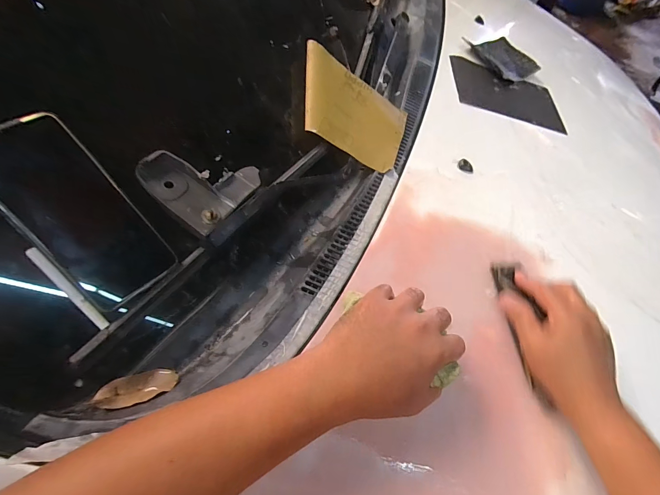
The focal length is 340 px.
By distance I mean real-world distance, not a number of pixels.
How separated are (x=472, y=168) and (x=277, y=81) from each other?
0.31m

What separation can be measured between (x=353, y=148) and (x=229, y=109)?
0.17 metres

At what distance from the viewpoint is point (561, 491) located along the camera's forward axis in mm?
332

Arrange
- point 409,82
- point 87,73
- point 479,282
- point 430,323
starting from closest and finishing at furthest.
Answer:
point 430,323
point 87,73
point 479,282
point 409,82

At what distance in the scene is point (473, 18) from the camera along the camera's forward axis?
0.79m

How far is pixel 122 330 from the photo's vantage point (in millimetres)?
284

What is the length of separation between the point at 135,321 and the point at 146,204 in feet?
0.35

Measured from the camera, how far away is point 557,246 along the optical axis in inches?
19.08

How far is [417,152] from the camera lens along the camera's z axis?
1.638ft

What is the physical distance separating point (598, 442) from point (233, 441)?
0.31 meters

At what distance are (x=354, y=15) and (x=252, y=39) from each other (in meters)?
0.31

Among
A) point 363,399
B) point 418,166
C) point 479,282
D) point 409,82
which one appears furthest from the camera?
point 409,82

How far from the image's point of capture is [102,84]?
33.0cm

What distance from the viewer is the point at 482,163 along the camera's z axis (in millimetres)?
522

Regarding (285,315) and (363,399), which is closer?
(363,399)

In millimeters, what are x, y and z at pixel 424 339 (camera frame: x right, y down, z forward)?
(76, 74, 271)

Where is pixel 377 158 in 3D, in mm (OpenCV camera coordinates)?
(66, -122, 471)

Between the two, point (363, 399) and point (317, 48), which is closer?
point (363, 399)

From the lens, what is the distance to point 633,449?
0.932ft

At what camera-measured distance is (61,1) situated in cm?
34.1

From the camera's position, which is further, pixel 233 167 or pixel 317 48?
pixel 317 48

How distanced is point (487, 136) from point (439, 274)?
28.4 centimetres

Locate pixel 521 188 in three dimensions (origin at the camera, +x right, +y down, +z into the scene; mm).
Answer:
(293, -89, 524)
